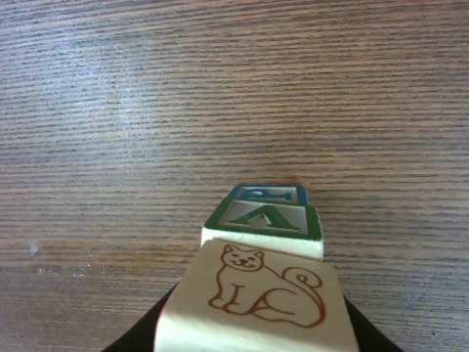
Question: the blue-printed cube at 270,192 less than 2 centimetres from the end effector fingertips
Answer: nope

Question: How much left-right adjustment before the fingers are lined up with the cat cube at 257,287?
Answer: Centering the tool tip on the cat cube at 257,287 calls for a sideways translation of 0.1 centimetres to the right.

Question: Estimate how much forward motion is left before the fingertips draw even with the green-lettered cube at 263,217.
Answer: The green-lettered cube at 263,217 lies ahead of the gripper tips, along the gripper axis, by 1.0 centimetres.

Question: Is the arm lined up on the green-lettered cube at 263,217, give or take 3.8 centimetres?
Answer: yep

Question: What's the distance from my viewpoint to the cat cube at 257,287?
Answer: The cat cube at 257,287 lies at roughly 6.7 centimetres from the camera.

